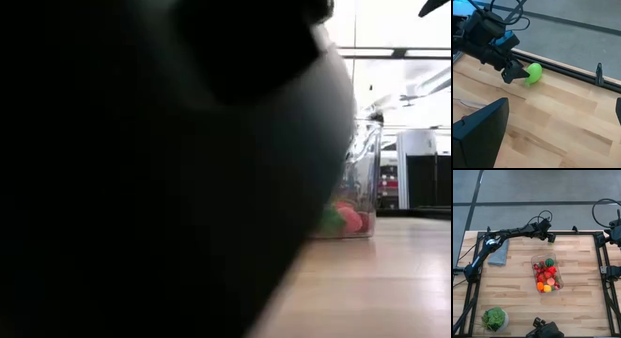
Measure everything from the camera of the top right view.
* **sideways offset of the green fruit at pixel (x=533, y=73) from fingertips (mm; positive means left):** 68
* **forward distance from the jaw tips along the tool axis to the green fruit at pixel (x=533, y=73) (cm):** 40.7
